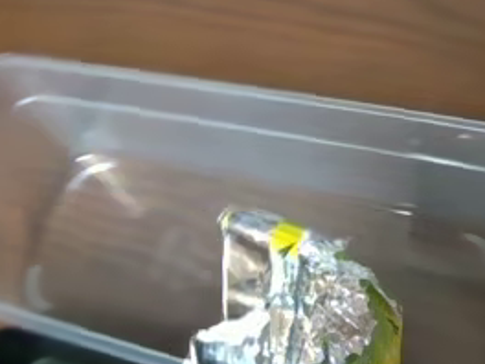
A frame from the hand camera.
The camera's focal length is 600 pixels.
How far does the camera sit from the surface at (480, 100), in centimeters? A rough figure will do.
approximately 36 cm

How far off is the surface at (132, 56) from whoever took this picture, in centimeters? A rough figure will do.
approximately 45 cm

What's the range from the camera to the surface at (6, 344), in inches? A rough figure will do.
approximately 13 in

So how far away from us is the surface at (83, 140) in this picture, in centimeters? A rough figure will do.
approximately 40 cm

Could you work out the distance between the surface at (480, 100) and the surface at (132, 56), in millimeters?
approximately 250 mm

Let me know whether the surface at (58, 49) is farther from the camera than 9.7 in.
yep

